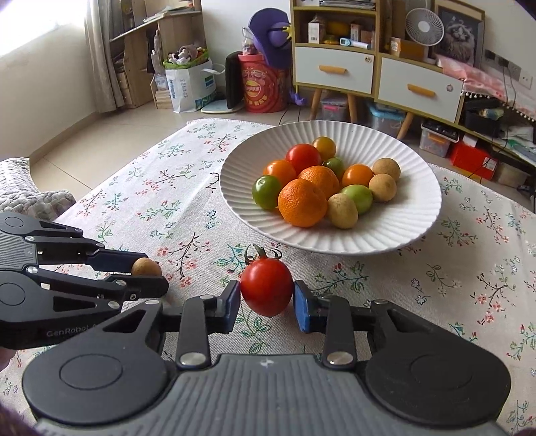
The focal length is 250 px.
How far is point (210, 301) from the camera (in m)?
0.098
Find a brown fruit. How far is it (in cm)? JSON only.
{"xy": [146, 267], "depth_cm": 17.2}
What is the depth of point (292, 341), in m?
0.150
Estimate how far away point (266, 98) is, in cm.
118.7
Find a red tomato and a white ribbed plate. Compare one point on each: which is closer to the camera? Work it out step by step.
Red tomato: pixel (266, 290), depth ≈ 12.8 cm
White ribbed plate: pixel (335, 241), depth ≈ 16.6 cm
Depths: 12.8 < 16.6
Closer to the camera: red tomato
